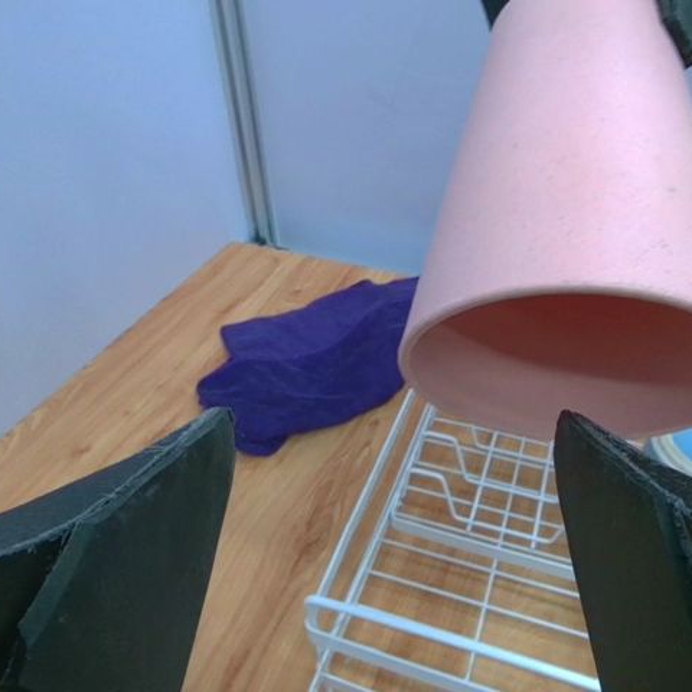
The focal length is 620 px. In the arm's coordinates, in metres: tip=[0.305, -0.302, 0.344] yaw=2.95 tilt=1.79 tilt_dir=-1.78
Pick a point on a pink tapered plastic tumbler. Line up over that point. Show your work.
Pink tapered plastic tumbler: at (583, 173)
Where the gripper would land: below the image
Offset right in the image ≈ 0.045 m
Offset up in the image ≈ 0.028 m
Image right, in the arm's axes = (cos(yaw), sin(yaw)) = (cos(2.95), sin(2.95)) = (-0.982, 0.190)
Image up, in the arm's axes = (-sin(yaw), cos(yaw)) = (-0.190, -0.982)
Move = offset right · image right + offset up · image up = 0.045 · (-0.982, 0.190) + 0.028 · (-0.190, -0.982) = (-0.050, -0.019) m
New position = tip + move = (0.305, -0.302) + (-0.050, -0.019) = (0.255, -0.321) m
Distance to move = √((-0.050)² + (-0.019)²) = 0.053 m
Lined up before moving (within 0.02 m)? 0.053 ≥ 0.02, so no
